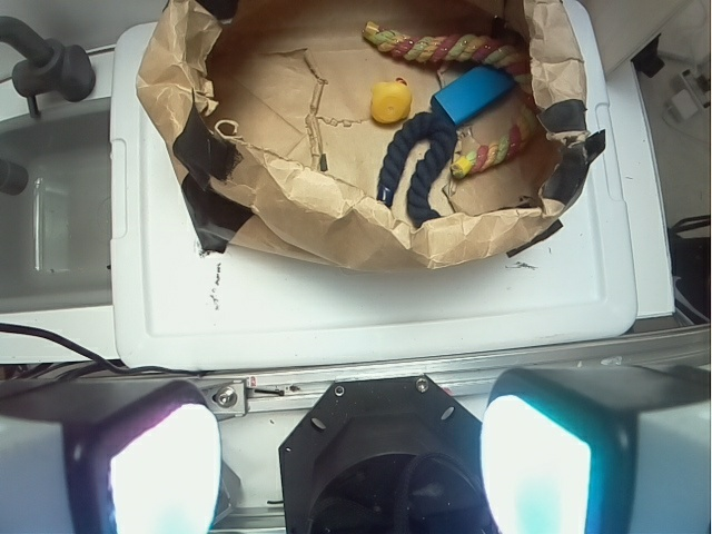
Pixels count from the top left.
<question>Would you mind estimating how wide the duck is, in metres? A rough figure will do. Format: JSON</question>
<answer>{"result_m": 0.03}</answer>
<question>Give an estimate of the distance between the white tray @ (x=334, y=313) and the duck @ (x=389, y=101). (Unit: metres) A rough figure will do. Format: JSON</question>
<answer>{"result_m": 0.16}</answer>
